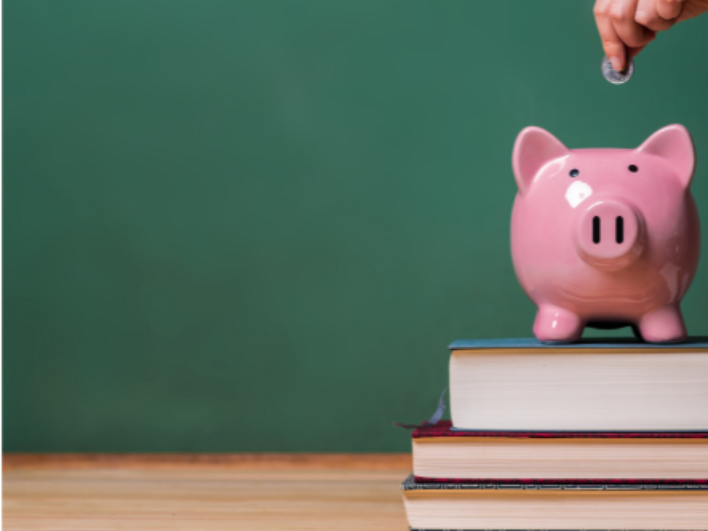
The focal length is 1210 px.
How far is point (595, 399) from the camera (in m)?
0.814
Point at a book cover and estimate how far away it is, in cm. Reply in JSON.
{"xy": [611, 487], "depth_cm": 79.8}
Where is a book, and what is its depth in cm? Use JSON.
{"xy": [595, 455], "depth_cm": 80.3}
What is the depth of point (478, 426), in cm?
82.4
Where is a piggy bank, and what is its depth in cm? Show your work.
Pixel: (606, 234)
Edges: (593, 149), (619, 327)
Span in the image = √((619 - 593)² + (327 - 149)²) = 180 px
Actual span ≈ 12.2 cm
Depth = focal length × actual span / span in the image = 1210 × 12.2 / 180 = 82.0 cm
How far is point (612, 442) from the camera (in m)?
0.802
